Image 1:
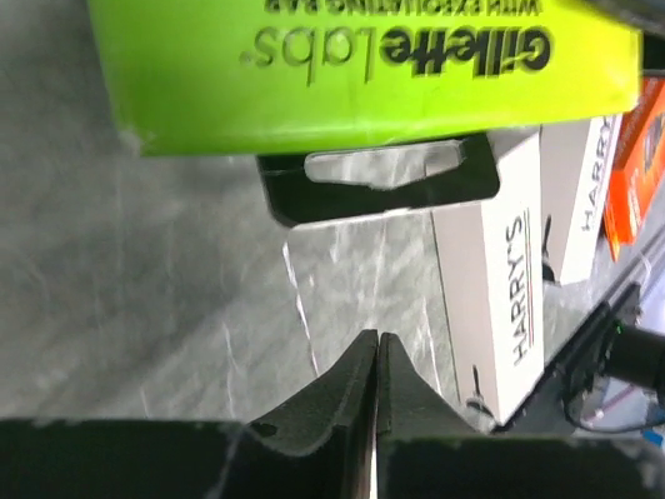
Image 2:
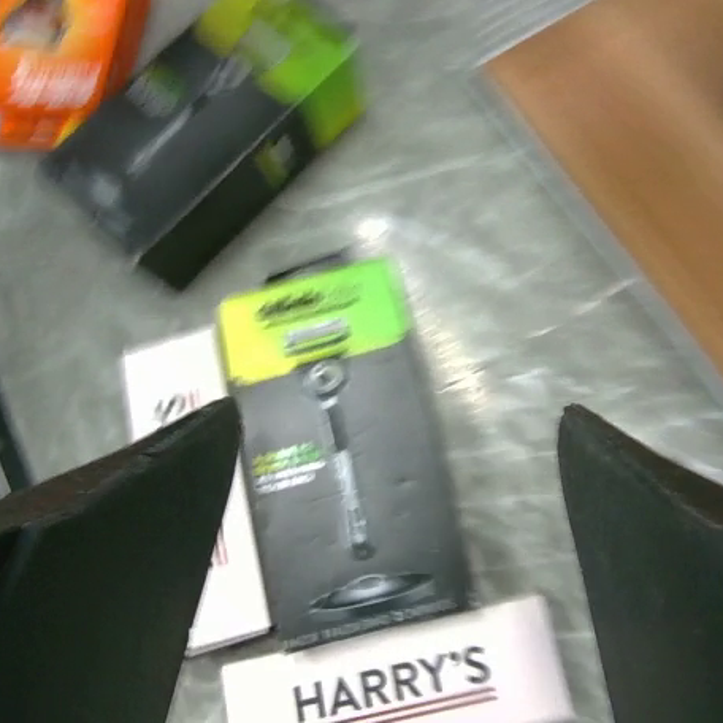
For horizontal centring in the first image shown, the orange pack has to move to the left.
